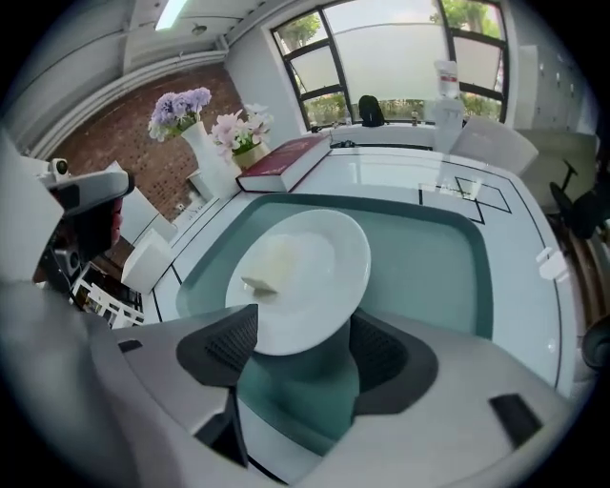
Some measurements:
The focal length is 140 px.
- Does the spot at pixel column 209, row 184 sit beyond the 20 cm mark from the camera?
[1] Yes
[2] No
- 1
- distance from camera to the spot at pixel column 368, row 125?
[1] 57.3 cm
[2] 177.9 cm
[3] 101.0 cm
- 2
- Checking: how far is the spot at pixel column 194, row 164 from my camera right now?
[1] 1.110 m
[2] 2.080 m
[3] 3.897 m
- 2
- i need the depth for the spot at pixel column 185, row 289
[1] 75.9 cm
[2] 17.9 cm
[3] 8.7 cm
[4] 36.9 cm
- 2
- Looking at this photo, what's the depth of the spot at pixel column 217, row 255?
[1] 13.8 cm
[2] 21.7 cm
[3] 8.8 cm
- 2
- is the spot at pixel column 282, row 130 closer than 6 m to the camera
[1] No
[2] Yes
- 2
